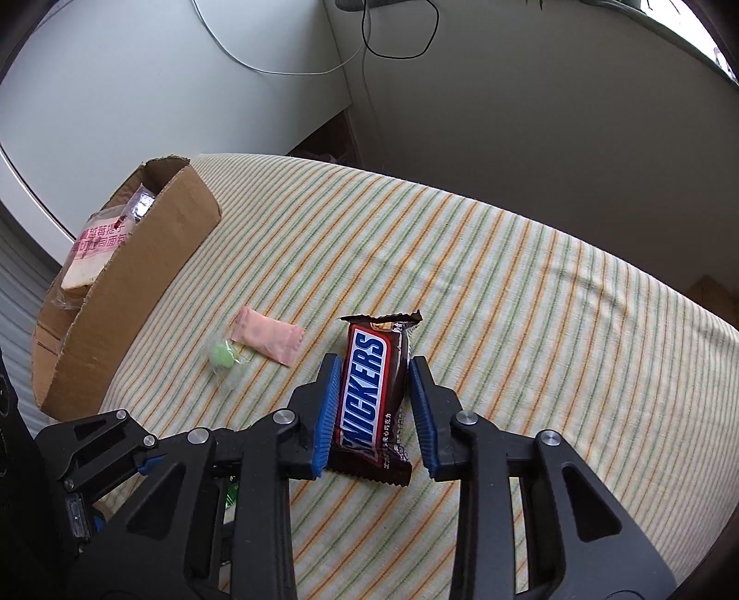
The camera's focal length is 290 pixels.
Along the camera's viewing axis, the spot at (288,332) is 14.7 centimeters out.
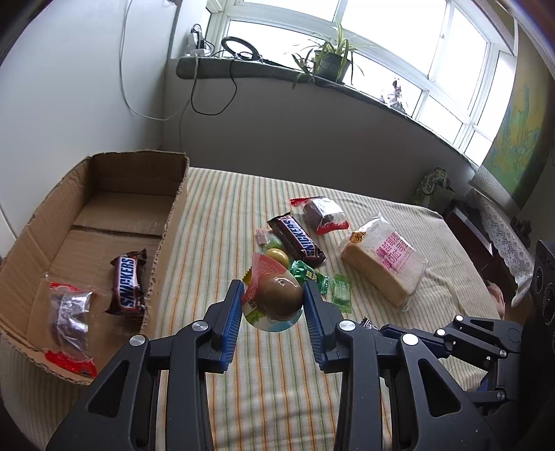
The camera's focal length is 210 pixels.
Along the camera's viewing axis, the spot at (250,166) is 72.6 centimeters out.
